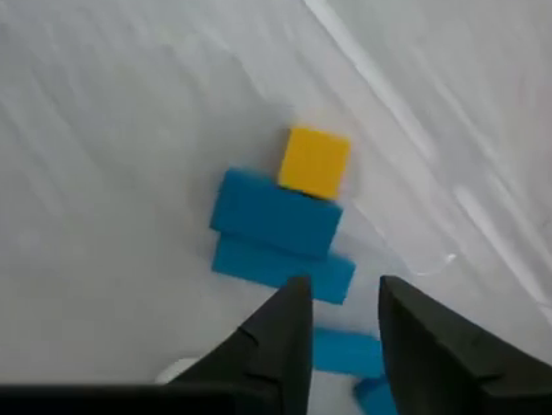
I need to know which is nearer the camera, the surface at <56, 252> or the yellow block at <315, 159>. yellow block at <315, 159>
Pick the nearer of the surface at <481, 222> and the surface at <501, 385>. surface at <501, 385>
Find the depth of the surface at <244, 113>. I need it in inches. 9.2
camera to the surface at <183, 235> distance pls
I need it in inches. 9.6
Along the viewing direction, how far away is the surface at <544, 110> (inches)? 9.3
